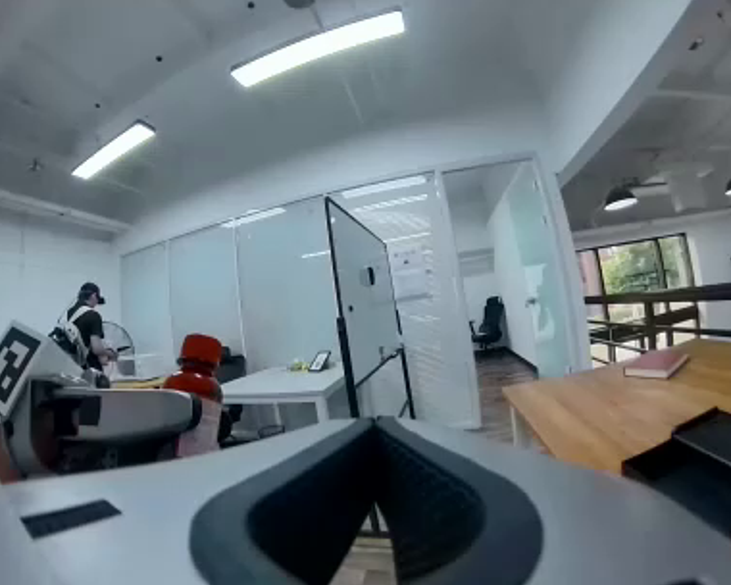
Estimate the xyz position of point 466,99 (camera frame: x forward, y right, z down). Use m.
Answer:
(2.553, 1.029, -1.999)

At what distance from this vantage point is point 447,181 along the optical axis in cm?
291.1

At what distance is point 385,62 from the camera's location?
99.18 inches

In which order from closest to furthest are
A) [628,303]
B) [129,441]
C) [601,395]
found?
1. [129,441]
2. [601,395]
3. [628,303]

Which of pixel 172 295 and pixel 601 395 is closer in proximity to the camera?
pixel 601 395

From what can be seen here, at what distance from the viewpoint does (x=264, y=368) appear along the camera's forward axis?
9.453ft

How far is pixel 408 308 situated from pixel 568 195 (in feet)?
12.523

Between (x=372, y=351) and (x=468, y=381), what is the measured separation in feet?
4.217

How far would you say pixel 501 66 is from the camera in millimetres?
2471

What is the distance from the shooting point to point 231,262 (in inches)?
120.96

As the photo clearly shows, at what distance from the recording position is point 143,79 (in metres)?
2.077

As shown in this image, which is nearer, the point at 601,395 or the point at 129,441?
the point at 129,441

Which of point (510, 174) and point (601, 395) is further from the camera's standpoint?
point (510, 174)

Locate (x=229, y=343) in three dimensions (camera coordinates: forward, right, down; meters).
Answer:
(3.009, -1.470, 0.558)

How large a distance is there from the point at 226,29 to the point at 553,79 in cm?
291.5

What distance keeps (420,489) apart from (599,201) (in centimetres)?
576.2

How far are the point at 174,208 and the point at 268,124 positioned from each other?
64.93 inches

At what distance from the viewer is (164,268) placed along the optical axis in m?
3.330

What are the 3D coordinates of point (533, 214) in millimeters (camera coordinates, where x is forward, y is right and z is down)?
(2652, 1723, -793)

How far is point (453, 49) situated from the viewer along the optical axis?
232.8 cm

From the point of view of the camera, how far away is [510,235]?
3.471 metres

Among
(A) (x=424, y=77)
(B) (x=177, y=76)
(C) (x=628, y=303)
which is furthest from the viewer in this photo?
(A) (x=424, y=77)

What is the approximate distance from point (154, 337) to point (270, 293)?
186.3cm
